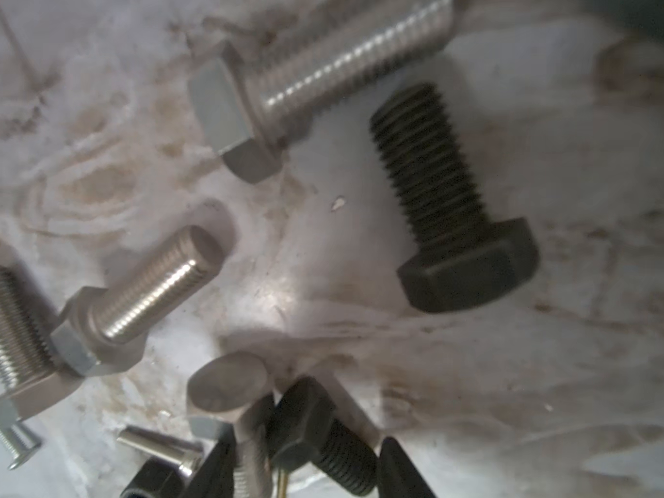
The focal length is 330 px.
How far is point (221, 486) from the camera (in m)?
0.079
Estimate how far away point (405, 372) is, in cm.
9.5
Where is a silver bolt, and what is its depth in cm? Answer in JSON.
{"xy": [256, 101], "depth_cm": 6.3}
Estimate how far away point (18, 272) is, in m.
0.120
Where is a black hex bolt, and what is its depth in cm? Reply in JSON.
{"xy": [476, 258], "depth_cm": 5.9}
